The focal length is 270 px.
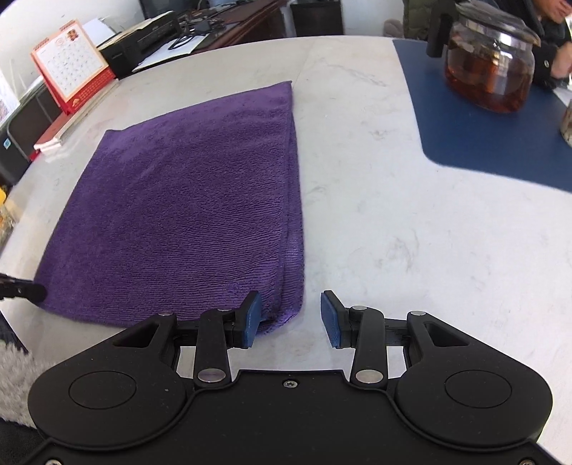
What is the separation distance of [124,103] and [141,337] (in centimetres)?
59.0

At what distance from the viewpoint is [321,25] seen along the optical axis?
1267 mm

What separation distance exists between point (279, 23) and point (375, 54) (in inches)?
57.62

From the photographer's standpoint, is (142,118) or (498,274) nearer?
(498,274)

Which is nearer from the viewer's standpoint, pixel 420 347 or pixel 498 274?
pixel 420 347

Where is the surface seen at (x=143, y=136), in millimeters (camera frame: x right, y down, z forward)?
(-213, -144, 329)

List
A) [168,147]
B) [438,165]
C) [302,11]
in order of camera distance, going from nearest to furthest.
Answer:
[438,165], [168,147], [302,11]

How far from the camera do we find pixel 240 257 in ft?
0.636

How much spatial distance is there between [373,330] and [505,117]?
0.353m

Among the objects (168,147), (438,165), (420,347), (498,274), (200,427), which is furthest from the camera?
(168,147)

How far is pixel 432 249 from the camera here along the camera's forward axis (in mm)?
175

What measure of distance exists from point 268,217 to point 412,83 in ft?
0.923

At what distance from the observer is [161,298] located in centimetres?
18.6

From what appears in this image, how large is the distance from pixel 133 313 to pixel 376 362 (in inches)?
7.64

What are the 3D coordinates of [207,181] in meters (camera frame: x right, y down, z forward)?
(-0.079, -0.051, 0.244)

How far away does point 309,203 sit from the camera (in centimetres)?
21.5

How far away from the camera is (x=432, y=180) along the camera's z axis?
0.680 feet

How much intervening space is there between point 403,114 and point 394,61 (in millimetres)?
173

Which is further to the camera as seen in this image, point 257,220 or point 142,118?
point 142,118

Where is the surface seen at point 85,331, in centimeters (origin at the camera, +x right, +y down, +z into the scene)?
(-19.1, 8.9, 18.3)

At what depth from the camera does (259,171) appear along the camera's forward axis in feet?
0.789

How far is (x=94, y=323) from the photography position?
18.6 centimetres

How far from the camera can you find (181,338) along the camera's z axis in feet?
0.273
